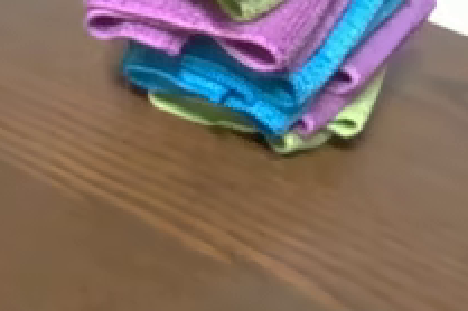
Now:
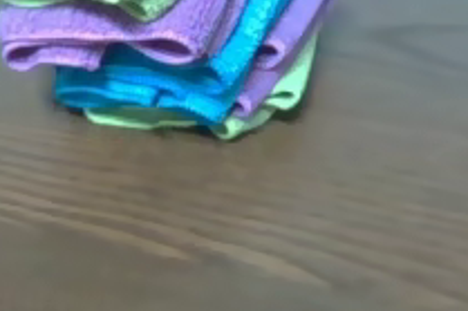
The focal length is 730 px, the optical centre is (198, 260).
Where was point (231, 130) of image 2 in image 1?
[288, 146]
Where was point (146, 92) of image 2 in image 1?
[217, 89]
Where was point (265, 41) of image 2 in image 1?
[342, 67]
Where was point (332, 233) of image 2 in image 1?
[368, 269]
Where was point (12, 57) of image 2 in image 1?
[93, 23]
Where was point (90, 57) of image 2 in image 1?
[173, 42]
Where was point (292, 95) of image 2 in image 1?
[354, 124]
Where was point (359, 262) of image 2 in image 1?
[389, 303]
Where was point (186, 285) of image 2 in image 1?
[220, 287]
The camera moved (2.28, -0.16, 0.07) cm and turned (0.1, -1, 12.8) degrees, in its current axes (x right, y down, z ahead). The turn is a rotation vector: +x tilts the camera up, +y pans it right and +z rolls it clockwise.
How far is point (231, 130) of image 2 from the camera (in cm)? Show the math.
In image 1: (288, 146)
Lens distortion: small
With the camera's turn undone = (288, 146) rotated by (-0.1, 1, -12.8) degrees = (273, 129)
Disparity in x = 273 − 231 = 42 px
Pixels from centre = 273 − 198 = 75 px
Depth = (focal length × move right − pixels from centre × move ahead) ÷ disparity = (730 × 2.28 − 75 × 0.07) ÷ 42 = (1664.4 − 5.25) ÷ 42 = 1659.15 ÷ 42 = 39.5 cm
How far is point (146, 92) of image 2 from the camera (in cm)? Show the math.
In image 1: (217, 89)
Lens distortion: small
With the camera's turn undone = (217, 89) rotated by (-0.1, 1, -12.8) degrees = (191, 89)
Disparity in x = 191 − 146 = 45 px
Pixels from centre = 191 − 198 = -7 px
Depth = (focal length × move right − pixels from centre × move ahead) ÷ disparity = (730 × 2.28 − (-7) × 0.07) ÷ 45 = (1664.4 − (-0.49)) ÷ 45 = 1664.89 ÷ 45 = 37.0 cm
